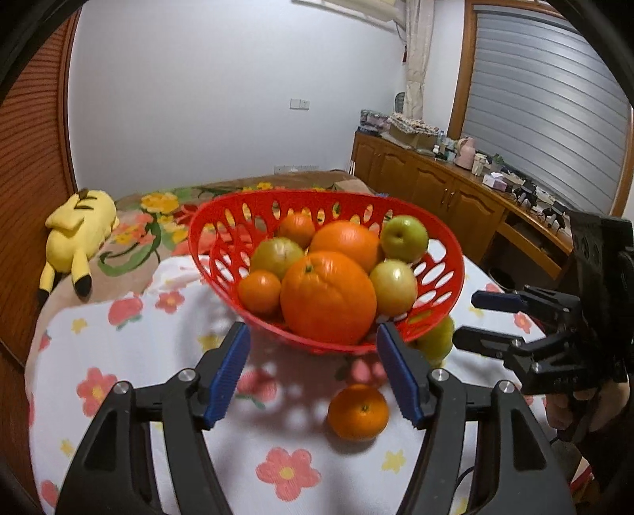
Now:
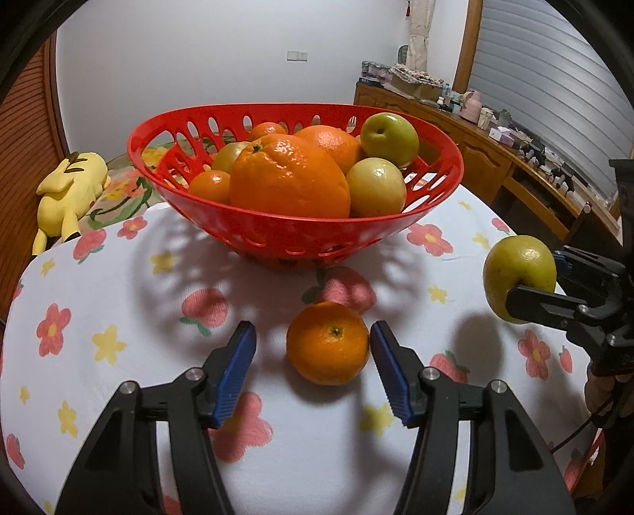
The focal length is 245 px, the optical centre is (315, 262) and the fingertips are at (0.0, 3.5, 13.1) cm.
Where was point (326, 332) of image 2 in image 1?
[358, 409]
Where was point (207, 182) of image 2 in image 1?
[257, 285]
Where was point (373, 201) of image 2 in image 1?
[394, 305]
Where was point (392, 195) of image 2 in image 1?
[408, 296]
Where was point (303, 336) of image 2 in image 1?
[341, 413]
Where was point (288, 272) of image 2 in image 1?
[322, 356]
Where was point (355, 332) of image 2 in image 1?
[378, 407]
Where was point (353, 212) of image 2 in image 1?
[376, 309]
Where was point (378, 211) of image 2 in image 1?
[396, 309]
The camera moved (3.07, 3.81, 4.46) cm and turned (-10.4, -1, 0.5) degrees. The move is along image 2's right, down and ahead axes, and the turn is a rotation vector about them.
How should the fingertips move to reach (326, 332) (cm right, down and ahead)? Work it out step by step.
Same point in image 1: (358, 409)
Lens distortion: too large to triangulate
Depth by eye ≈ 11.2 cm
Right of the camera = (x - centre x) · depth / focal length = (326 - 315) · 11.2 / 245 = 0.5 cm
Down from the camera = (y - centre y) · depth / focal length = (332 - 262) · 11.2 / 245 = 3.2 cm
Offset = (right, down, depth) - fingertips = (0.5, 3.2, 11.2) - (0.0, 3.5, 13.1) = (0.5, -0.3, -1.9) cm
If I closed now, would that point be between the fingertips? yes
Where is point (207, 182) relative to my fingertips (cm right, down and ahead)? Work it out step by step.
Same point in image 1: (257, 285)
Lens distortion: too large to triangulate
Depth by eye ≈ 14.9 cm
Right of the camera ≈ -7.4 cm
Down from the camera ≈ -5.5 cm
Offset = (right, down, depth) - fingertips = (-7.4, -5.5, 14.9) - (0.0, 3.5, 13.1) = (-7.4, -9.0, 1.8) cm
If I closed now, would that point be between the fingertips? no
